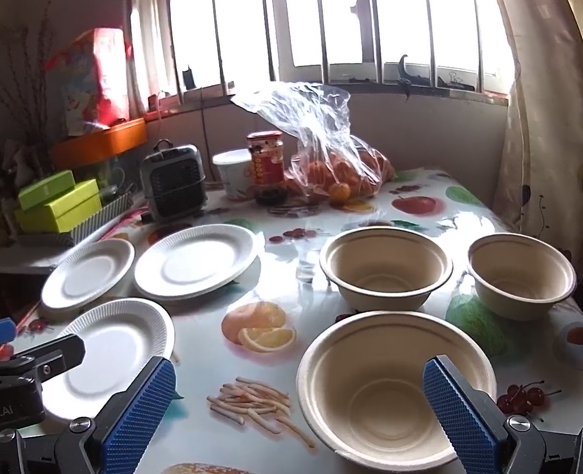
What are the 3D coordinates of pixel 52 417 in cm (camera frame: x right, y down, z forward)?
(-22.1, 15.4, 17.8)

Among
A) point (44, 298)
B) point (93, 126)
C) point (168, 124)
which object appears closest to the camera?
point (44, 298)

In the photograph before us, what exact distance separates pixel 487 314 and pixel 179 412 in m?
0.304

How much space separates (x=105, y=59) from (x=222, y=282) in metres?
0.768

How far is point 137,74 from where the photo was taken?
2.532 ft

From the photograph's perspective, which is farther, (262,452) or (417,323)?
(417,323)

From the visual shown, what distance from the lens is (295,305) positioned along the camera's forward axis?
0.312 metres

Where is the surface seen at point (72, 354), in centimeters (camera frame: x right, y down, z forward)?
(-12.6, 6.3, 13.3)

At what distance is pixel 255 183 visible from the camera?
574 mm

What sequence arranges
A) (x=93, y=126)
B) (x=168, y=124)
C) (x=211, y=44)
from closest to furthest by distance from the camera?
1. (x=93, y=126)
2. (x=211, y=44)
3. (x=168, y=124)

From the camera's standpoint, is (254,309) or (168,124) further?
(168,124)

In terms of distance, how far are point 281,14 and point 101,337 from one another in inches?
34.59

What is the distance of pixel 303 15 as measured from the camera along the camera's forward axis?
0.707m

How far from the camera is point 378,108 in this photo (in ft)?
2.335

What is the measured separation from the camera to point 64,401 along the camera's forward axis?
0.202 m

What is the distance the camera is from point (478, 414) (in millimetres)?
64

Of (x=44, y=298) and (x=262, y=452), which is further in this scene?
(x=44, y=298)

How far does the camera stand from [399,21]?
0.663 meters

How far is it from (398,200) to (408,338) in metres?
0.387

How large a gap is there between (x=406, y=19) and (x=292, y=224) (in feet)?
2.273

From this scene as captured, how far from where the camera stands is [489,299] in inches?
9.46

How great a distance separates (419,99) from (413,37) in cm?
21.2

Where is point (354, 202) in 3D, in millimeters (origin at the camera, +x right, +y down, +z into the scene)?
(116, -65, 559)
